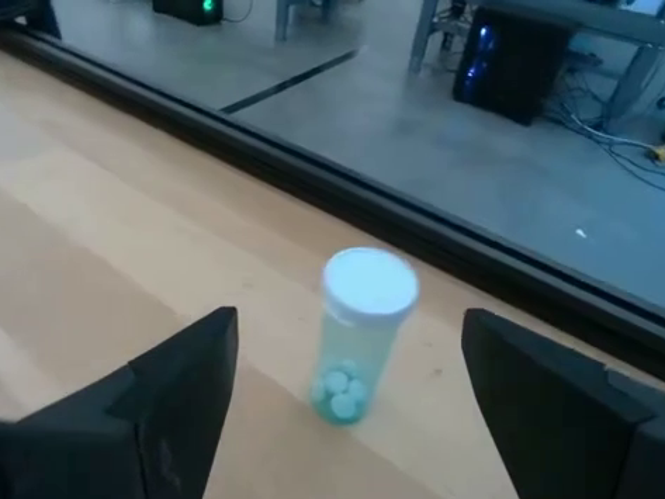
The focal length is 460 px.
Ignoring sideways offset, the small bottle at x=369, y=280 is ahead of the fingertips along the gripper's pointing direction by 0.8 inches.
